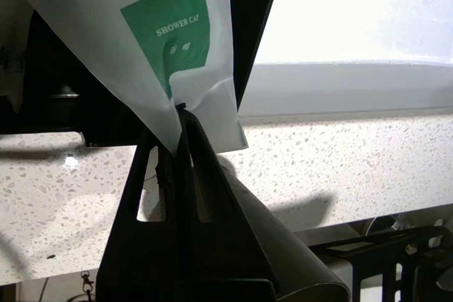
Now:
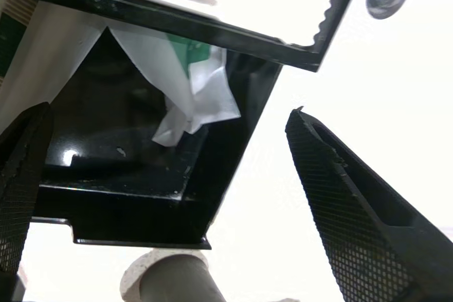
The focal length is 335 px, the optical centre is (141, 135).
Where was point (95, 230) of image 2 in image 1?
[109, 133]
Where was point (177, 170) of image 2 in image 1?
hidden
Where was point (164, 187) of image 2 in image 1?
hidden
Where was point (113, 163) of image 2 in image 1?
hidden
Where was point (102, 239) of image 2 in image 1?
[119, 140]
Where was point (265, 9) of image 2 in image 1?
out of view
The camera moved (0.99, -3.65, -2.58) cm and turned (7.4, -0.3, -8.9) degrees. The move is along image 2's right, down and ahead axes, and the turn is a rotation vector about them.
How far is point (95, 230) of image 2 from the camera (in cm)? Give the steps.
Same point in image 1: (109, 133)
Lens distortion: small
Corrected for the turn = (109, 133) rotated by (-7.4, 0.3, 8.9) degrees = (108, 171)
Disparity in y = 171 - 230 = -59 px
Pixels from centre = 171 - 135 = 36 px
Depth = (focal length * move down - pixels from centre * move ahead) / disparity = (335 * (-3.65) - 36 * (-2.58)) / (-59) = (-1222.75 - (-92.88)) / (-59) = -1129.87 / (-59) = 19.2 cm
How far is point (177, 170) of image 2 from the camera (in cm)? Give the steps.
Same point in image 1: hidden, so can't triangulate
Estimated depth ≈ 22.9 cm
